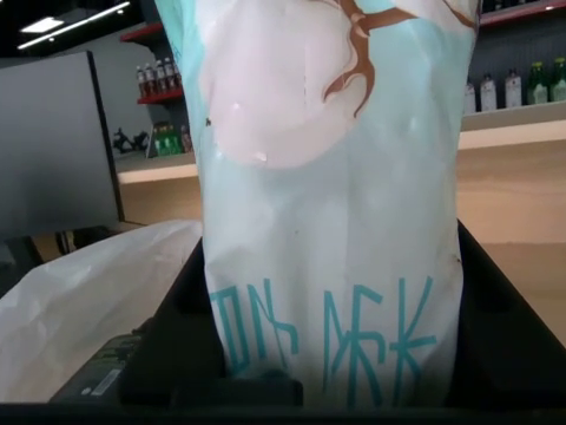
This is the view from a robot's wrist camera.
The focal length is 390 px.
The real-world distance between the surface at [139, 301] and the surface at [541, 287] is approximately 17 inches.
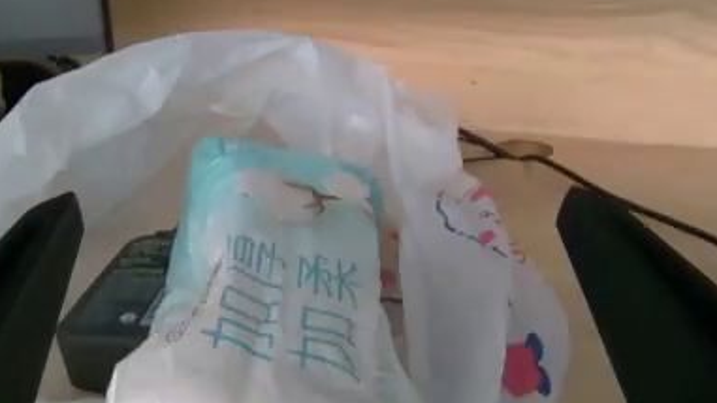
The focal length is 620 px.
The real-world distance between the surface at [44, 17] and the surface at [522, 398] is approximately 21 inches.
